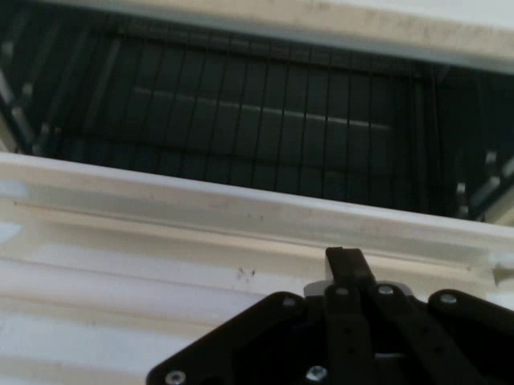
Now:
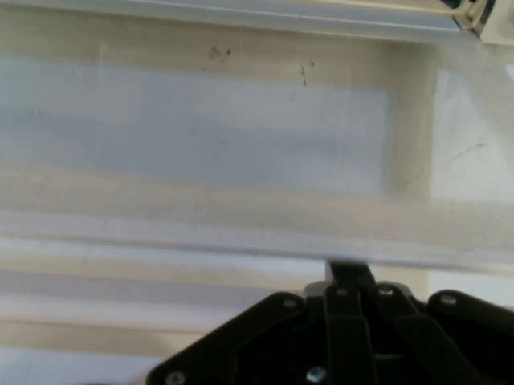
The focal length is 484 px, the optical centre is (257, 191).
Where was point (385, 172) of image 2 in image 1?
out of view
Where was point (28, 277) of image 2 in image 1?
out of view
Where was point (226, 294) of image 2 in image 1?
out of view
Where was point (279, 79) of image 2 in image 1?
hidden
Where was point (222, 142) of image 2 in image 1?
hidden
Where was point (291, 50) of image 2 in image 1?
[305, 271]
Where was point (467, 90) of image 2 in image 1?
hidden
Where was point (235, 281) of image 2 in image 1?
out of view
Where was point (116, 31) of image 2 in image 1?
[161, 249]
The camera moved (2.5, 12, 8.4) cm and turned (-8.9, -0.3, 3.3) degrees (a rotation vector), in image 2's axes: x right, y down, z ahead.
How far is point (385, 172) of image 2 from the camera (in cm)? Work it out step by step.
In image 1: out of view, so can't triangulate
Depth by eye ≈ 37.4 cm
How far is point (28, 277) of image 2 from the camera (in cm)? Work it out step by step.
In image 1: out of view, so can't triangulate
Depth by eye ≈ 34.1 cm
